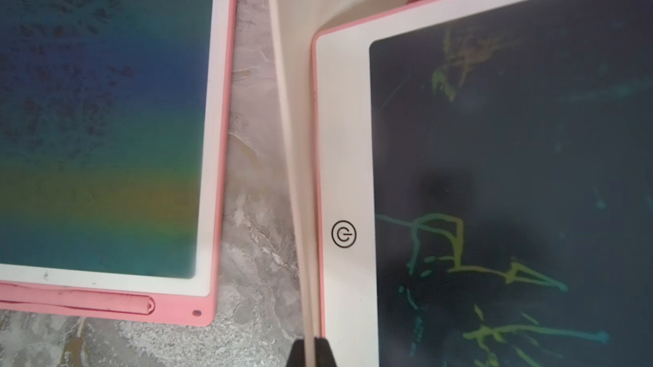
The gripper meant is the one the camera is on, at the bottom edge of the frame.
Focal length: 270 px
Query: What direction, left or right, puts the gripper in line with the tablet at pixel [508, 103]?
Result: right
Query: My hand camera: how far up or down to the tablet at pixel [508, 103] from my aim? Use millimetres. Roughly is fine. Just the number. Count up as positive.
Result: +71
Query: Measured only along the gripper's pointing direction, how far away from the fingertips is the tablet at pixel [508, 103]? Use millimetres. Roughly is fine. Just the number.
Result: 49
